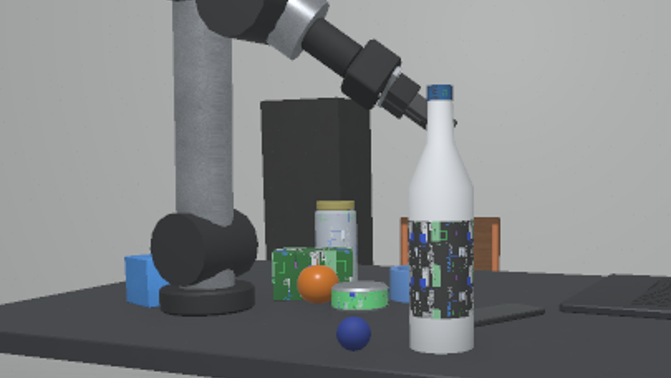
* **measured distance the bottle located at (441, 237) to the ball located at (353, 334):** 0.15 metres
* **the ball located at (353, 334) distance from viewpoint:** 0.92 metres
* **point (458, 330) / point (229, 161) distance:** 0.47 metres
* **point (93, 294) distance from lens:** 1.43 metres
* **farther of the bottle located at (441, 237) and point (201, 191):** point (201, 191)
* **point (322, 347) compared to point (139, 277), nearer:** point (322, 347)
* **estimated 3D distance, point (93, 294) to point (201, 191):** 0.35 metres
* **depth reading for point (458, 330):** 0.91 metres
